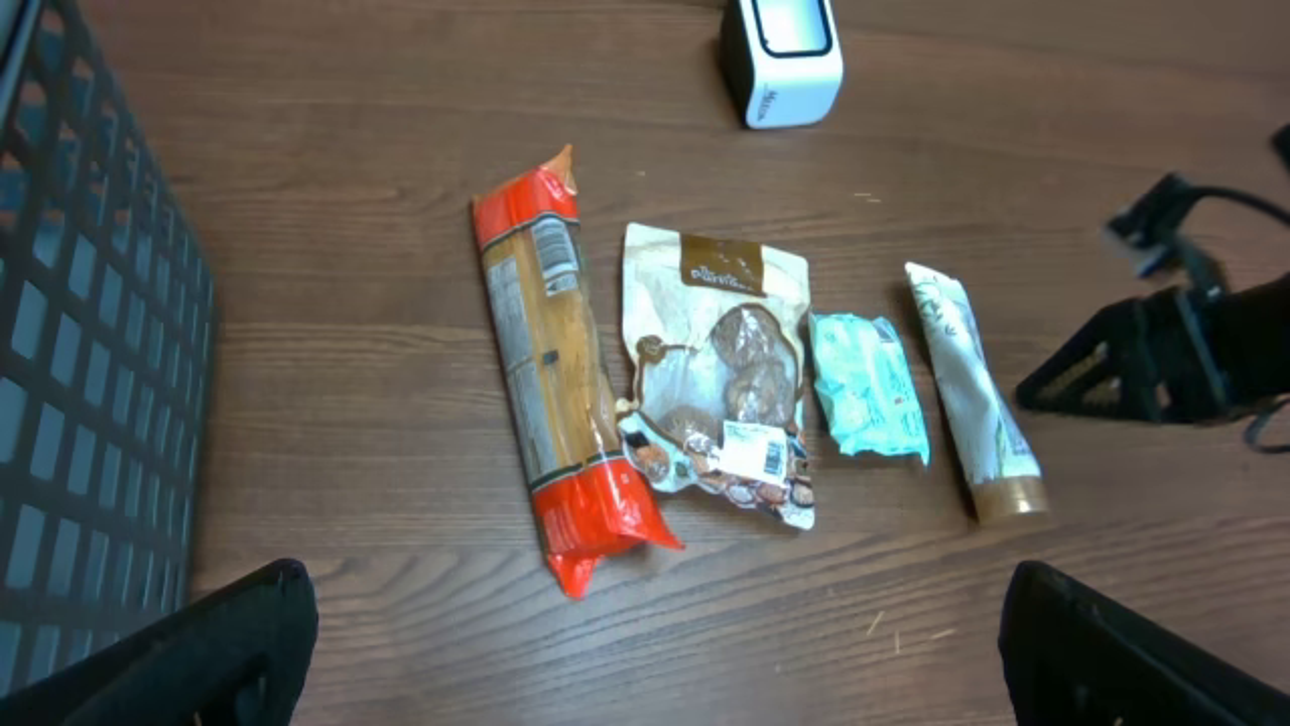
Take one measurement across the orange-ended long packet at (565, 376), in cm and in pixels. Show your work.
Real span ≈ 27.0 cm
Edges: (511, 180), (615, 553)
Span in pixels = √((615 − 511)² + (553 − 180)²) = 387 px
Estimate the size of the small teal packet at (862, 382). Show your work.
Real span ≈ 11.4 cm
Edges: (843, 312), (883, 454)
Span in pixels = √((883 − 843)² + (454 − 312)²) = 148 px
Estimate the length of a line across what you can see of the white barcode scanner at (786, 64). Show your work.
Real span ≈ 10.8 cm
Edges: (722, 64), (841, 64)
Span in pixels = 841 − 722 = 119 px
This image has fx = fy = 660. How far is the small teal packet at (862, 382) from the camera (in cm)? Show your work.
Depth = focal length × real span / span in pixels = 660 × 11.4 / 148 = 50.8 cm
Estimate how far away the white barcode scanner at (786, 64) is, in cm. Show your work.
Depth = focal length × real span / span in pixels = 660 × 10.8 / 119 = 59.9 cm
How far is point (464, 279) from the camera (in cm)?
48.9
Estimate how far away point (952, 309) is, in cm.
51.8
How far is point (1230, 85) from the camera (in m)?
0.79
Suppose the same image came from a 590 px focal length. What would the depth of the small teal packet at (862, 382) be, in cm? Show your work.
Depth = focal length × real span / span in pixels = 590 × 11.4 / 148 = 45.4 cm
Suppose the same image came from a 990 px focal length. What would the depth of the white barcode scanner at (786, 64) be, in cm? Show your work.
Depth = focal length × real span / span in pixels = 990 × 10.8 / 119 = 89.8 cm
